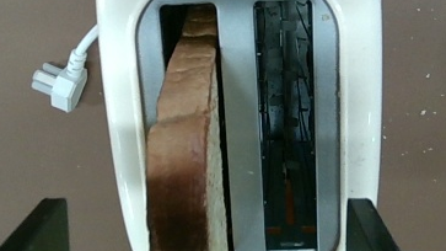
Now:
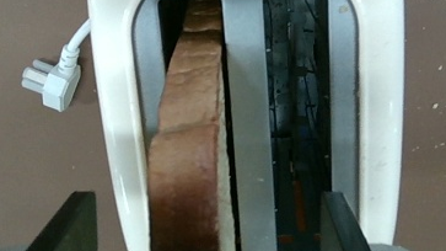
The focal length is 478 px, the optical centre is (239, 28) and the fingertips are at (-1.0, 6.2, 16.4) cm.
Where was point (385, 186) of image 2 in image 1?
[364, 180]
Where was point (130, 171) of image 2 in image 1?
[132, 162]
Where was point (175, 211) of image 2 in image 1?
[169, 189]
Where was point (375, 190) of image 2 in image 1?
[354, 183]
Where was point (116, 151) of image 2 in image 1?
[119, 144]
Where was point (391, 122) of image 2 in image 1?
[369, 121]
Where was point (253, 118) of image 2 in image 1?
[244, 116]
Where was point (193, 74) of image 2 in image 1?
[189, 73]
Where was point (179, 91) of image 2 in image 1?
[176, 87]
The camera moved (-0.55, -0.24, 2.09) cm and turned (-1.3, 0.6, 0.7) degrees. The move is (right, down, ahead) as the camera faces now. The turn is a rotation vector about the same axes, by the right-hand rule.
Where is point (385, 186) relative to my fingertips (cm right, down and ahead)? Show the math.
In image 1: (364, 180)
Lens distortion: small
With the camera's turn undone = (364, 180) rotated by (1.3, -0.6, -0.7) degrees = (360, 166)
Shift in x = 360 − 385 = -25 px
Pixels from centre = 360 − 239 = 121 px
Depth = (focal length × move right − pixels from centre × move ahead) ÷ shift = (478 × (-0.55) − 121 × 2.09) ÷ (-25) = (-262.9 − 252.89) ÷ (-25) = -515.79 ÷ (-25) = 20.6 cm
Right of the camera = (x − centre x) × depth ÷ focal length = (385 − 239) × 20.6 ÷ 478 = 6.3 cm
Down from the camera = (y − centre y) × depth ÷ focal length = (186 − 28) × 20.6 ÷ 478 = 6.8 cm
Offset = (right, down, depth) − fingertips = (6.3, 6.8, 20.6) − (-1.0, 6.2, 16.4) = (7.3, 0.6, 4.2) cm
Between the fingers? no
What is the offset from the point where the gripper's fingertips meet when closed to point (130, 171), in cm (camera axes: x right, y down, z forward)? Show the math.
In image 1: (132, 162)
Lens distortion: small
With the camera's turn undone = (132, 162) rotated by (1.3, -0.6, -0.7) degrees = (129, 152)
Shift in y = 152 − 171 = -19 px
Pixels from centre = 152 − 28 = 124 px
Depth = (focal length × move down − pixels from centre × move ahead) ÷ shift = (478 × (-0.24) − 124 × 2.09) ÷ (-19) = (-114.72 − 259.16) ÷ (-19) = -373.88 ÷ (-19) = 19.7 cm
Right of the camera = (x − centre x) × depth ÷ focal length = (130 − 239) × 19.7 ÷ 478 = -4.5 cm
Down from the camera = (y − centre y) × depth ÷ focal length = (171 − 28) × 19.7 ÷ 478 = 5.9 cm
Offset = (right, down, depth) − fingertips = (-4.5, 5.9, 19.7) − (-1.0, 6.2, 16.4) = (-3.5, -0.3, 3.3) cm
Between the fingers? no
